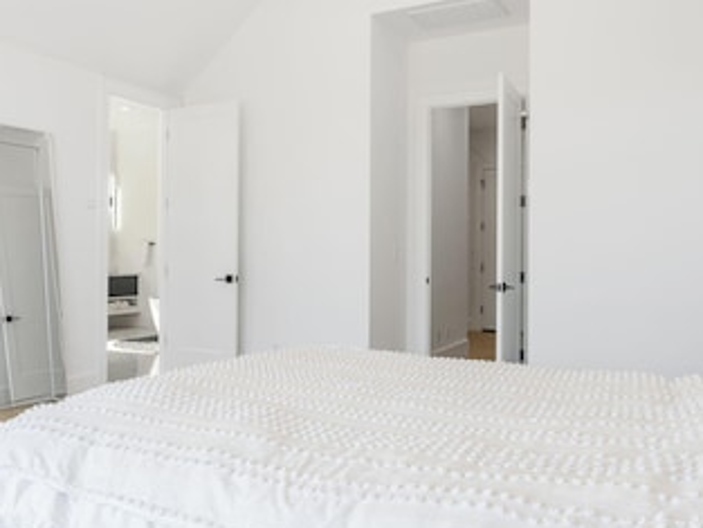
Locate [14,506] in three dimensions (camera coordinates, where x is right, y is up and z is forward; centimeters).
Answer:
(-70, -51, 146)

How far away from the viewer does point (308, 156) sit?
5290 mm

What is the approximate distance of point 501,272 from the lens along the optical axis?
433 centimetres

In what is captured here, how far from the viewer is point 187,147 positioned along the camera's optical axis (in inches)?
221

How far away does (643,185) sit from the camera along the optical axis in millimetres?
4295

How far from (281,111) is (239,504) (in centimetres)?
441

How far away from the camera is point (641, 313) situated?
4.29m

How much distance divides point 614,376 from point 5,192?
358cm

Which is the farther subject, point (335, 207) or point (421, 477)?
point (335, 207)

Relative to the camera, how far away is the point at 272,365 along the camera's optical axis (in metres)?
2.42

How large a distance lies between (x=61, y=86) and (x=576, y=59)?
326 centimetres

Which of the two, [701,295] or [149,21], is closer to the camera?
[701,295]

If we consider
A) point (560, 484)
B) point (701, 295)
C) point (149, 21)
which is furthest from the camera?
point (149, 21)

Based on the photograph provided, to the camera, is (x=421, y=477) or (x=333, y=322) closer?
(x=421, y=477)

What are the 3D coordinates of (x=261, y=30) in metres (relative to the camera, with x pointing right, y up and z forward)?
(-0.69, 1.76, 5.45)

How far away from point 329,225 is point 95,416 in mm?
3643

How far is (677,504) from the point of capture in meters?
1.22

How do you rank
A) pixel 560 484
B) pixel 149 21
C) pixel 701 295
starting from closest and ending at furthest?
1. pixel 560 484
2. pixel 701 295
3. pixel 149 21

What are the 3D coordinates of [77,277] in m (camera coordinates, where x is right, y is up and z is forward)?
(-1.90, -0.09, 4.89)

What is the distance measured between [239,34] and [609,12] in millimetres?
2629

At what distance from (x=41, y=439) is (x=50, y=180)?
350 cm

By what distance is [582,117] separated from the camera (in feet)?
14.6

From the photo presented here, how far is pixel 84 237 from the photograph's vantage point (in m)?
4.91
